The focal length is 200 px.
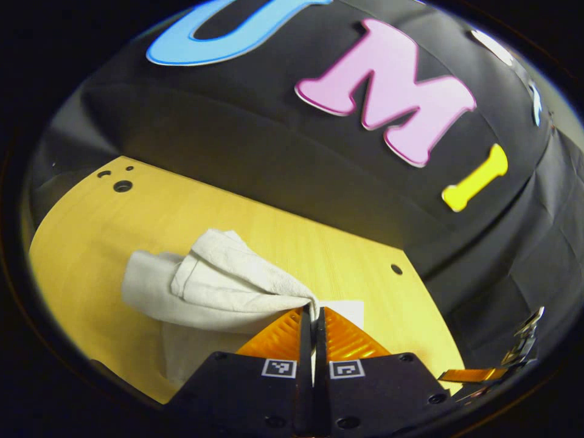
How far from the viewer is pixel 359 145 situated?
1.153ft

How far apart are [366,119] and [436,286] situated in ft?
3.026

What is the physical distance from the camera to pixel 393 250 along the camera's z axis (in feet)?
2.087

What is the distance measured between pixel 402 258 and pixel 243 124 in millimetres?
693

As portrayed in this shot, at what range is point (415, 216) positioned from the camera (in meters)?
0.512

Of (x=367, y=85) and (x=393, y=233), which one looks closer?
(x=367, y=85)

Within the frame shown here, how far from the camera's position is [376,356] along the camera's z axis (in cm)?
6.3

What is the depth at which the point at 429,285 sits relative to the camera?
742mm

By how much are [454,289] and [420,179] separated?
2.322ft

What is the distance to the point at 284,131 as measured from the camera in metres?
0.341

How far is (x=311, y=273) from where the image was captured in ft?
1.319

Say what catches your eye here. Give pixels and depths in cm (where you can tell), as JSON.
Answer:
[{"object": "yellow wooden table", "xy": [108, 243]}, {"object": "white trousers", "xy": [212, 286], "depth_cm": 13.5}]

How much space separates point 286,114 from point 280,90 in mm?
55

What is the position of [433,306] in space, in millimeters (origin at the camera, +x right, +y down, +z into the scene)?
(447, 327, 444)

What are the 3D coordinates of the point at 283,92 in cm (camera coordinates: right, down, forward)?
(-2.2, -25.0, 27.4)

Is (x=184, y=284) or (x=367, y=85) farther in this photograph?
(x=367, y=85)

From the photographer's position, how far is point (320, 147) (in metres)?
0.365

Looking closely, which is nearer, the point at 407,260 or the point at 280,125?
the point at 280,125
